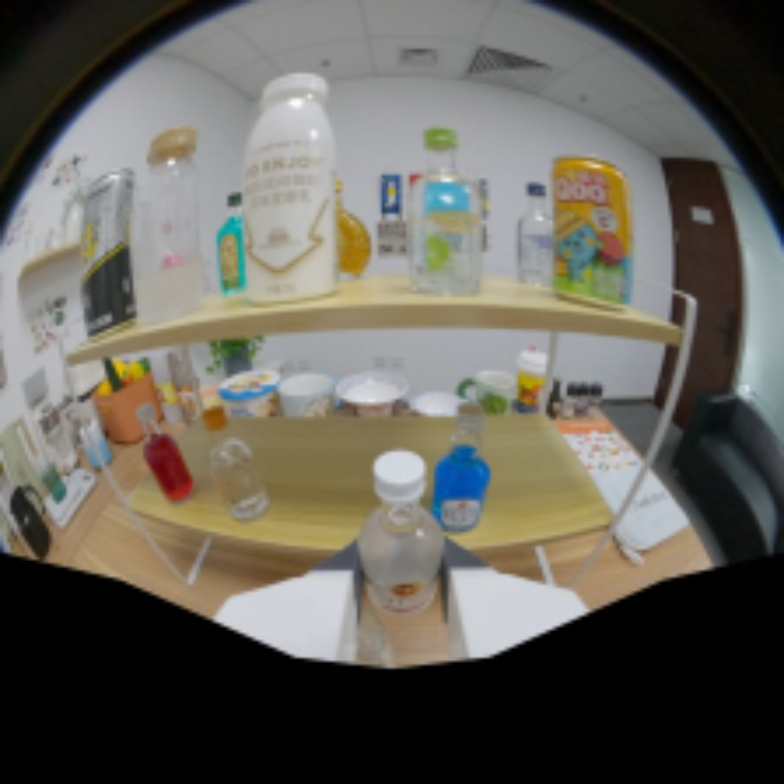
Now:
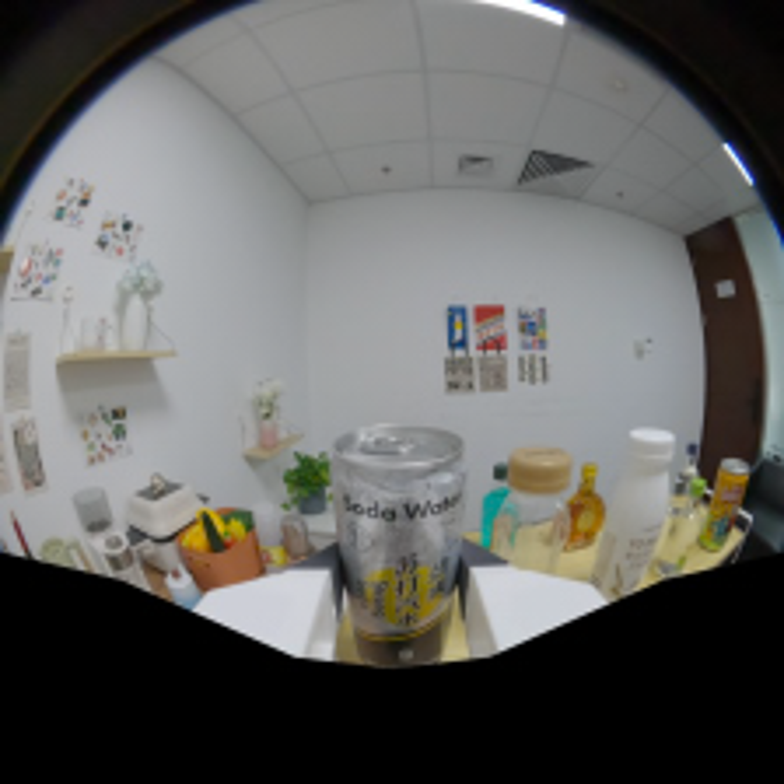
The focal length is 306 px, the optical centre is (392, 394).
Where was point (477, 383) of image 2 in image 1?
[411, 247]
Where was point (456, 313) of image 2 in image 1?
[390, 180]
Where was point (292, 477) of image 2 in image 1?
[216, 341]
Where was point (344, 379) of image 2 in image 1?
hidden
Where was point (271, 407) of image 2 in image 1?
hidden
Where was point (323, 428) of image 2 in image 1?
hidden
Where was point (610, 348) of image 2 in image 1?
hidden
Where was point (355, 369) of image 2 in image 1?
hidden
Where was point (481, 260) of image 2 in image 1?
[420, 134]
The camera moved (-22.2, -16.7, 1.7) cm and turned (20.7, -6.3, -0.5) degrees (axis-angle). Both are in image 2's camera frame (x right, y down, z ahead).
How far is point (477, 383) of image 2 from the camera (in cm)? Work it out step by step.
Match in image 1: (411, 247)
Lens distortion: too large to triangulate
Depth by eye ≈ 191.9 cm
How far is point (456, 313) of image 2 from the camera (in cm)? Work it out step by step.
Match in image 1: (390, 180)
Lens distortion: too large to triangulate
Depth by eye ≈ 189.4 cm
